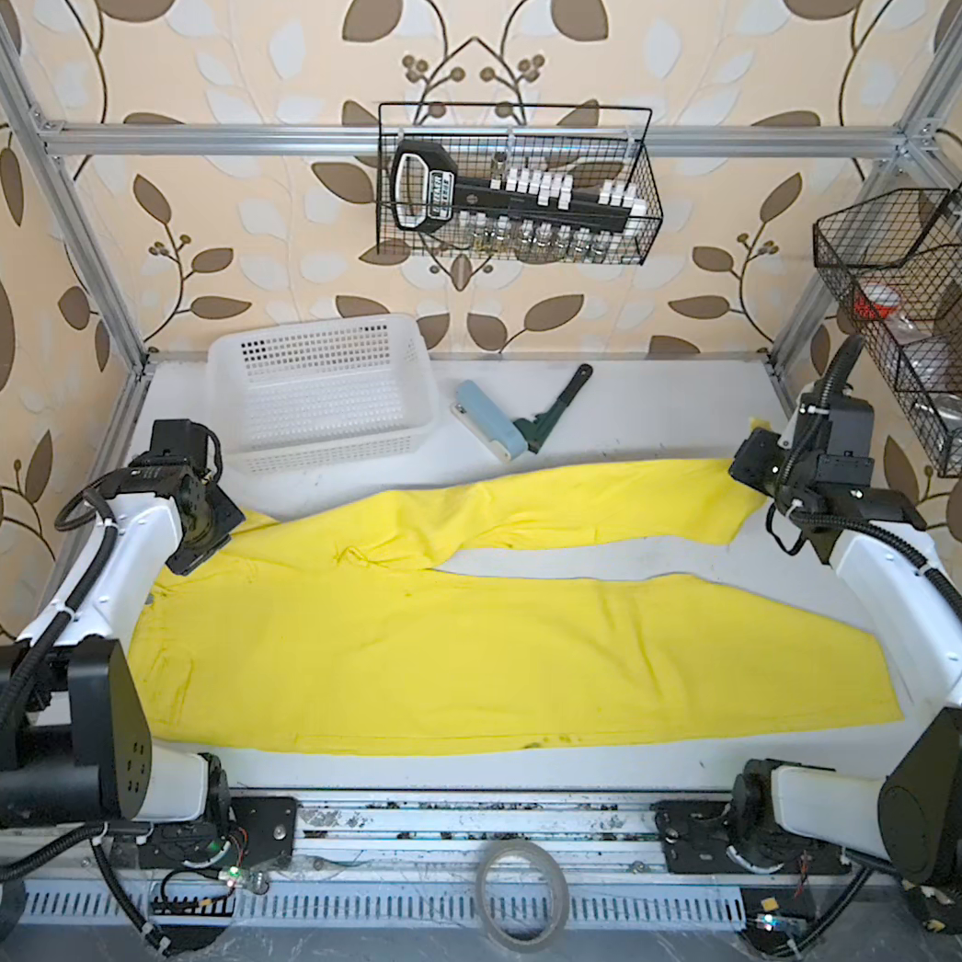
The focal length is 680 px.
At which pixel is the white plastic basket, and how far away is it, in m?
(293, 393), 1.180 m
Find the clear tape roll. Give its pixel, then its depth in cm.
(549, 932), 66.7 cm
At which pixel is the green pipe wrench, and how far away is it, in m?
(537, 429), 1.115 m
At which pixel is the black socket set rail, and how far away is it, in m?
(428, 189), 0.865 m
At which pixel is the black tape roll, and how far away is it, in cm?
(10, 906), 71.9 cm
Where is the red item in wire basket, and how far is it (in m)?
(882, 301), 0.822 m
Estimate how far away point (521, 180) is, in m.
0.84
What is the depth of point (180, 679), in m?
0.86
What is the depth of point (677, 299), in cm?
116.7
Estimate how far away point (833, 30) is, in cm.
83.8
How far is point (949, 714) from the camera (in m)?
0.42
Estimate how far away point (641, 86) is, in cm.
89.1
